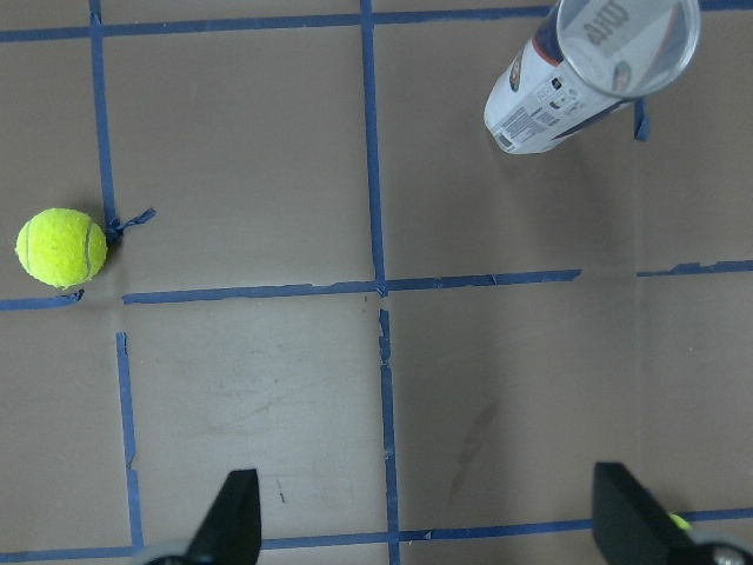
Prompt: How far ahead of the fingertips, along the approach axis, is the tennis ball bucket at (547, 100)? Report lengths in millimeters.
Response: Looks like 219 mm.

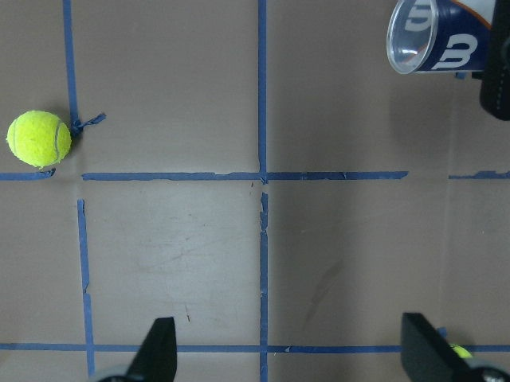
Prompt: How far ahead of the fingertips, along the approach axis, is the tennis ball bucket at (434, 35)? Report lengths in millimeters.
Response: Looks like 168 mm.

